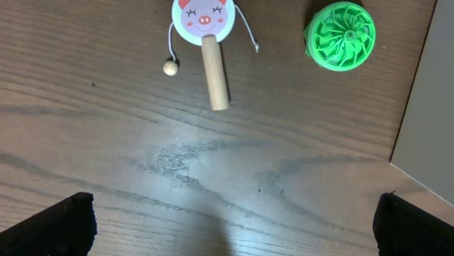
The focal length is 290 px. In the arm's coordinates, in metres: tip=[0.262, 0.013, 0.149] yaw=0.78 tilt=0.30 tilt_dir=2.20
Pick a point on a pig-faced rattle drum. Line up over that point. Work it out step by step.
Pig-faced rattle drum: at (203, 5)
Spot straight below the gripper: (221, 114)
Error right in the picture ≈ -0.015 m
Error up in the picture ≈ 0.089 m
Picture right, in the arm's axes = (cos(yaw), sin(yaw)) = (cos(0.78), sin(0.78)) = (0.711, 0.703)
Picture up, in the arm's axes = (-sin(yaw), cos(yaw)) = (-0.703, 0.711)
Move = error right × picture right + error up × picture up = -0.015 × (0.711, 0.703) + 0.089 × (-0.703, 0.711) = (-0.073, 0.053) m
Goal = tip + move = (0.262, 0.013) + (-0.073, 0.053) = (0.189, 0.066) m
Length of the move = √((-0.073)² + 0.053²) = 0.090 m
Lined up before the move (within 0.02 m)? 0.090 ≥ 0.02, so no
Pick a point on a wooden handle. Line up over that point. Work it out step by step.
Wooden handle: at (211, 47)
Spot straight below the gripper: (221, 114)
Error right in the picture ≈ -0.009 m
Error up in the picture ≈ 0.057 m
Picture right, in the arm's axes = (cos(yaw), sin(yaw)) = (cos(0.78), sin(0.78)) = (0.711, 0.703)
Picture up, in the arm's axes = (-sin(yaw), cos(yaw)) = (-0.703, 0.711)
Move = error right × picture right + error up × picture up = -0.009 × (0.711, 0.703) + 0.057 × (-0.703, 0.711) = (-0.046, 0.034) m
Goal = tip + move = (0.262, 0.013) + (-0.046, 0.034) = (0.216, 0.047) m
Length of the move = √((-0.046)² + 0.034²) = 0.057 m
Lined up before the move (within 0.02 m)? 0.057 ≥ 0.02, so no
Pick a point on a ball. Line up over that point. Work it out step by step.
Ball: at (171, 67)
Spot straight below the gripper: (221, 114)
Error right in the picture ≈ -0.041 m
Error up in the picture ≈ 0.041 m
Picture right, in the arm's axes = (cos(yaw), sin(yaw)) = (cos(0.78), sin(0.78)) = (0.711, 0.703)
Picture up, in the arm's axes = (-sin(yaw), cos(yaw)) = (-0.703, 0.711)
Move = error right × picture right + error up × picture up = -0.041 × (0.711, 0.703) + 0.041 × (-0.703, 0.711) = (-0.058, 0.000) m
Goal = tip + move = (0.262, 0.013) + (-0.058, 0.000) = (0.204, 0.013) m
Length of the move = √((-0.058)² + 0.000²) = 0.058 m
Lined up before the move (within 0.02 m)? 0.058 ≥ 0.02, so no
